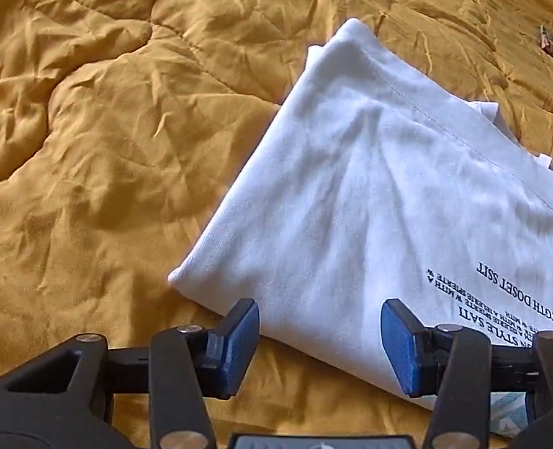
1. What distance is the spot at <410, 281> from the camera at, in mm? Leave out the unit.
238
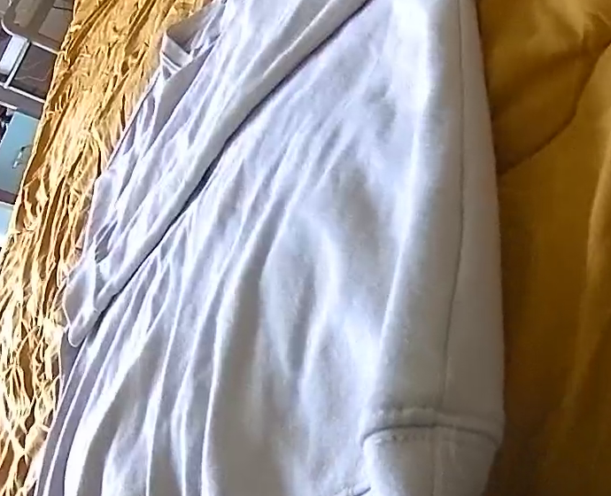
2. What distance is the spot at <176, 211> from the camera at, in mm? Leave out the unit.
472
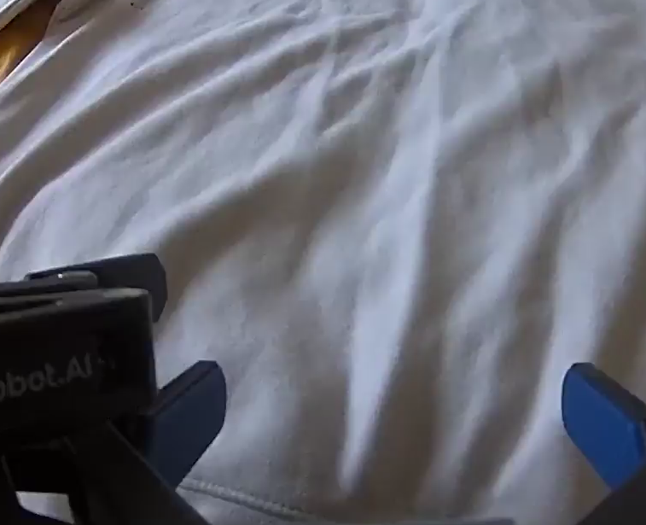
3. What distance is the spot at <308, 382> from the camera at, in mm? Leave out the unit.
195
